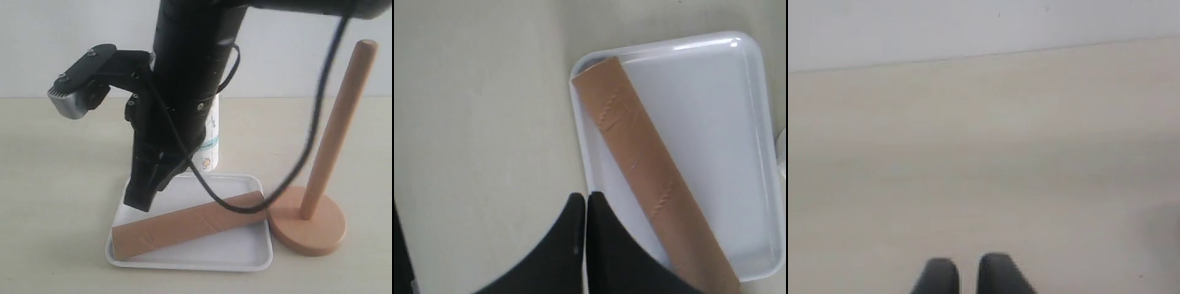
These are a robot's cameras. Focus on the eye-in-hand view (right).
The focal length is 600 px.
Which is nearer to the camera, would you say: the point at x=1067, y=206 or the point at x=816, y=116?
the point at x=1067, y=206

What is the true 3D distance from the point at x=816, y=116 to the point at x=903, y=87, in mm?
93 mm

For the point at x=854, y=126 and the point at x=1078, y=10, whose distance to the camera is larger?
the point at x=1078, y=10

Give me the depth of the point at x=903, y=87. Measure in mm.
601 mm

distance camera the point at x=908, y=97
Measure in mm.
581 mm

I'd like the distance from the camera to the point at x=944, y=13. Measure in mm.
626 mm

Find the real distance, not the image one, between the point at x=908, y=97 and the point at x=1067, y=206. Measure in mm.
226 mm

